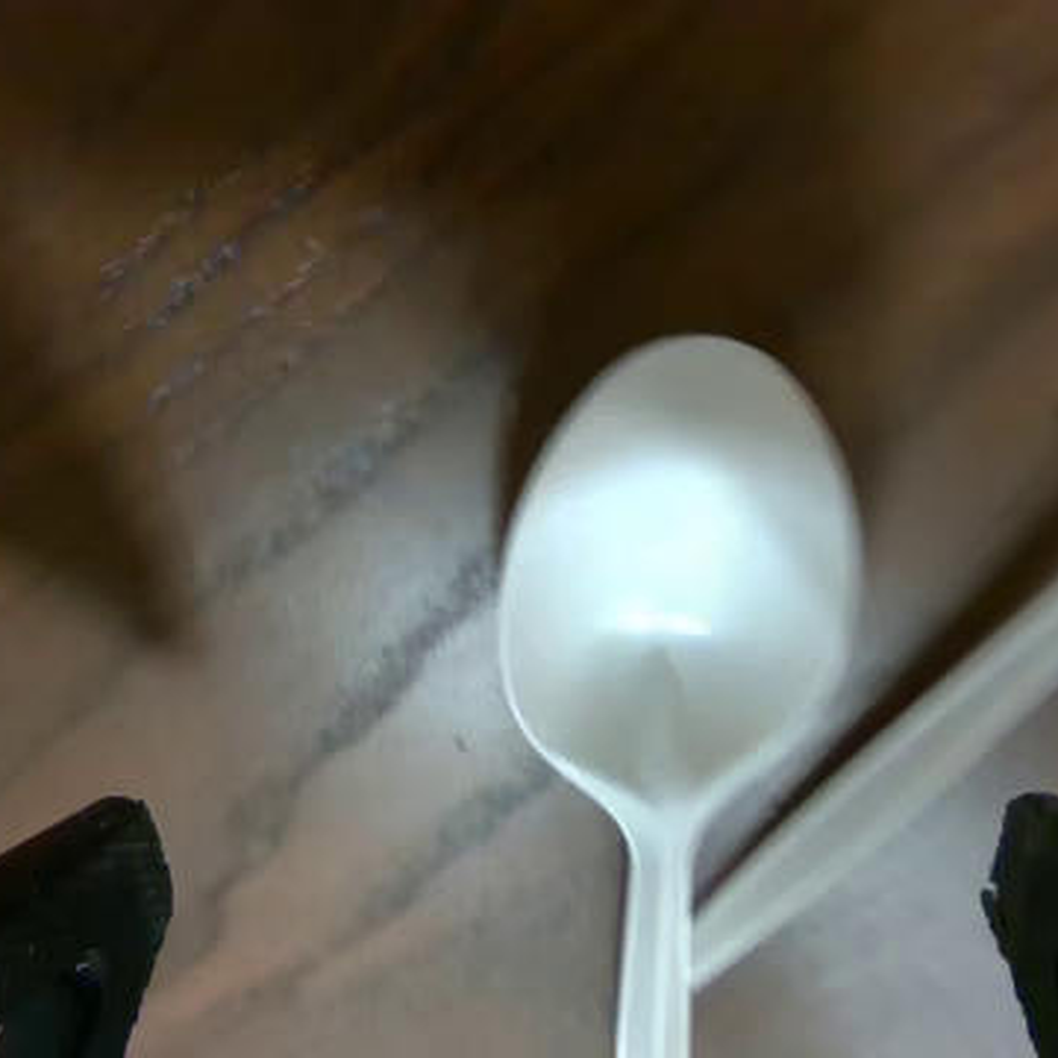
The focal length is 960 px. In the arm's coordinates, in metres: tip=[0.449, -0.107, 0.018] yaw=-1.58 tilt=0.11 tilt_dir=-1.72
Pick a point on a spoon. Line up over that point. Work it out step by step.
Spoon: pixel (677, 598)
Where the gripper would land: (541, 740)
Gap right in the picture ≈ 0.016 m
Gap up in the picture ≈ 0.017 m
Picture right, in the arm's axes = (cos(yaw), sin(yaw)) = (cos(-1.58), sin(-1.58)) = (-0.009, -1.000)
Picture up, in the arm's axes = (-sin(yaw), cos(yaw)) = (1.000, -0.009)
Move = gap right * picture right + gap up * picture up = 0.016 * (-0.009, -1.000) + 0.017 * (1.000, -0.009) = (0.017, -0.016) m
Goal = tip + move = (0.449, -0.107) + (0.017, -0.016) = (0.466, -0.123) m
Length of the move = sqrt(0.017^2 + (-0.016)^2) = 0.023 m
Lined up before the move (within 0.02 m)? 0.023 >= 0.02, so no
